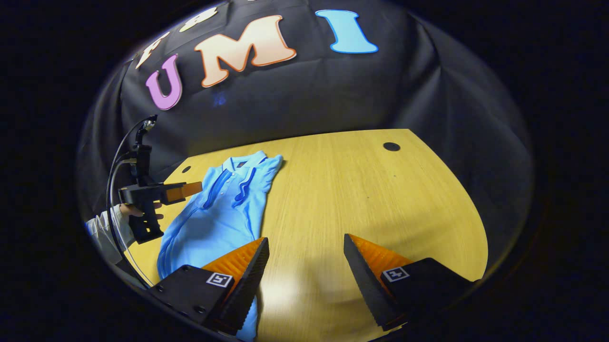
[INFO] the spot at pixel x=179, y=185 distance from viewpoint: 22.0 cm.
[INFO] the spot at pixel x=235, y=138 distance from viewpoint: 57.9 cm.
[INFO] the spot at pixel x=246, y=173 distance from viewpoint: 40.5 cm.
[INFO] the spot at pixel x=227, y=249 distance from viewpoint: 23.1 cm.
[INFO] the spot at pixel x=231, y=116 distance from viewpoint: 50.1 cm.
